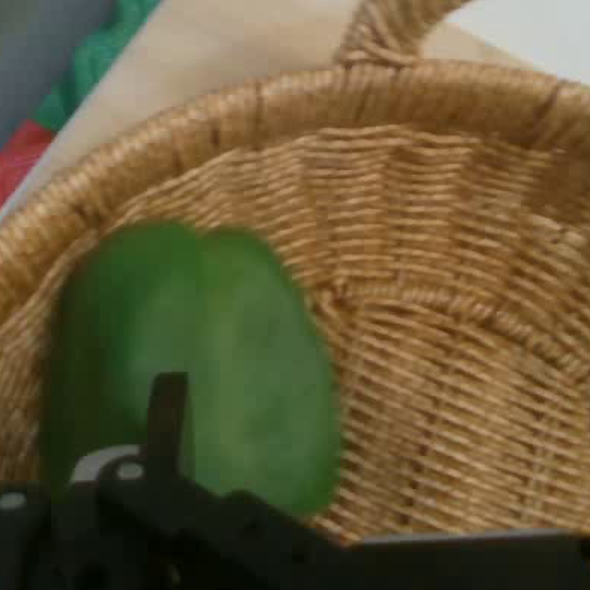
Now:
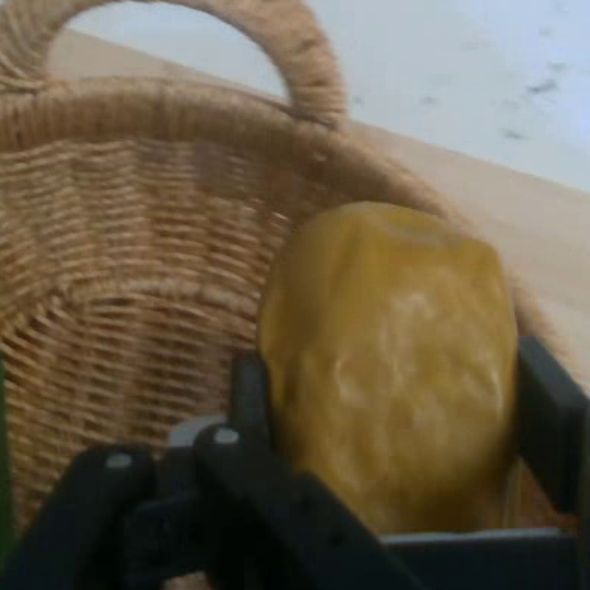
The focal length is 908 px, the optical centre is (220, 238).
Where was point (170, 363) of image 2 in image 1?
[448, 393]
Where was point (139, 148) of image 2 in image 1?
[480, 148]
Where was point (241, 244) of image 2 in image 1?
[553, 274]
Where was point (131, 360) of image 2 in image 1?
[403, 380]
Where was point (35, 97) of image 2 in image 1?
[397, 73]
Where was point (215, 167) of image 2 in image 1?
[561, 186]
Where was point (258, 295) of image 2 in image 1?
[566, 337]
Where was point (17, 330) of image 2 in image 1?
hidden
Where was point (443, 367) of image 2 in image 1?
out of view
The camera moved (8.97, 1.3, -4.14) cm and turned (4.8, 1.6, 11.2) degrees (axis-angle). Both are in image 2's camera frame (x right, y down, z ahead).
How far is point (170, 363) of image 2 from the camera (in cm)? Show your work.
Match in image 1: (448, 393)
Lens distortion: small
Without the rotation = (448, 393) rotated by (-4.8, -1.6, -11.2) degrees = (458, 425)
Parallax in x = 458 - 170 = 288 px
Pixels from centre = 458 - 220 = 238 px
Depth = (focal length * move right - pixels from centre * move ahead) / parallax = (908 * 8.97 - 238 * (-4.14)) / 288 = (8144.76 - (-985.32)) / 288 = 9130.08 / 288 = 31.7 cm
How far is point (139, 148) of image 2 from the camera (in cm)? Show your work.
Match in image 1: (480, 148)
Lens distortion: small
Without the rotation = (480, 148) rotated by (-4.8, -1.6, -11.2) degrees = (437, 179)
Parallax in x = 437 - 139 = 298 px
Pixels from centre = 437 - 220 = 217 px
Depth = (focal length * move right - pixels from centre * move ahead) / parallax = (908 * 8.97 - 217 * (-4.14)) / 298 = (8144.76 - (-898.38)) / 298 = 9043.14 / 298 = 30.3 cm
